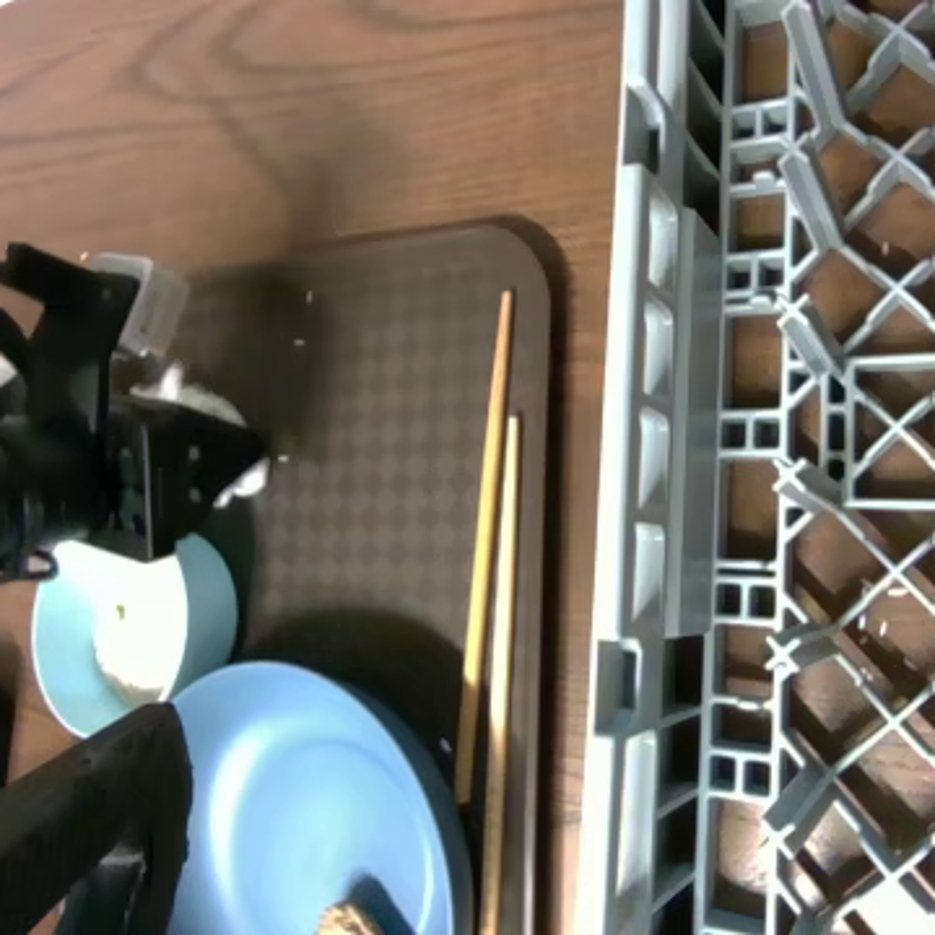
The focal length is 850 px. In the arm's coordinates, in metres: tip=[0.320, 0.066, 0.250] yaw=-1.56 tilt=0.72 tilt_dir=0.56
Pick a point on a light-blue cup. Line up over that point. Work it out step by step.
Light-blue cup: pixel (183, 583)
Spot straight below the gripper: (860, 660)
Gap right in the picture ~ -0.322 m
Gap up in the picture ~ 0.029 m
Picture right, in the arm's axes = (cos(yaw), sin(yaw)) = (cos(-1.56), sin(-1.56)) = (0.011, -1.000)
Picture up, in the arm's axes = (-sin(yaw), cos(yaw)) = (1.000, 0.011)
Move = gap right * picture right + gap up * picture up = -0.322 * (0.011, -1.000) + 0.029 * (1.000, 0.011) = (0.025, 0.322) m
New position = tip + move = (0.320, 0.066) + (0.025, 0.322) = (0.345, 0.388) m
Length of the move = sqrt(0.025**2 + 0.322**2) = 0.323 m
Lined up before the move (within 0.02 m)? 0.323 >= 0.02, so no
